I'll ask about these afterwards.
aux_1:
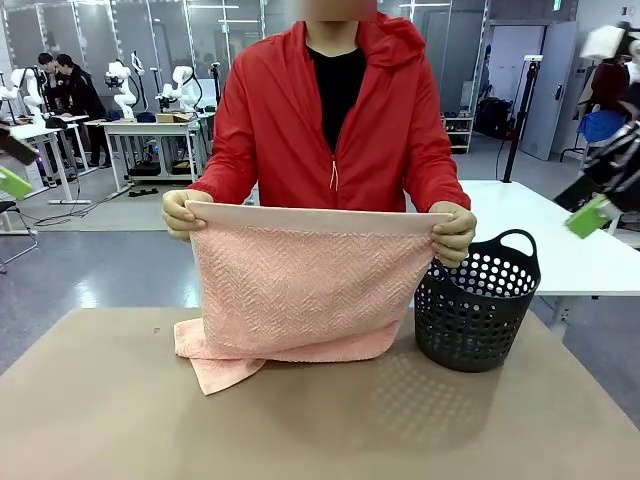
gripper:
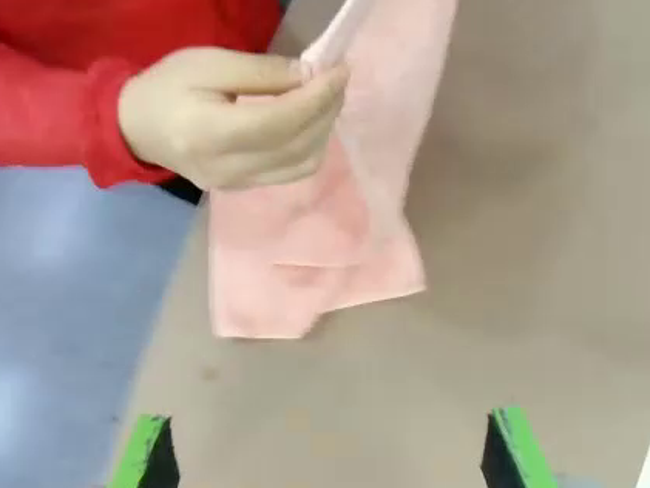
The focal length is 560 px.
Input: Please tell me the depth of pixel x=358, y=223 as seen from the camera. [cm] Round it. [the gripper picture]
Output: 65 cm
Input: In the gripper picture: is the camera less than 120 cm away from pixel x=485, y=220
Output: yes
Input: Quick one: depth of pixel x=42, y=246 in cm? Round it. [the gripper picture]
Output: 205 cm
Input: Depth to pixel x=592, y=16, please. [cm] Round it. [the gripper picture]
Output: 65 cm
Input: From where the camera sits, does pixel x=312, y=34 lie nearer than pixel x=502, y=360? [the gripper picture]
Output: no
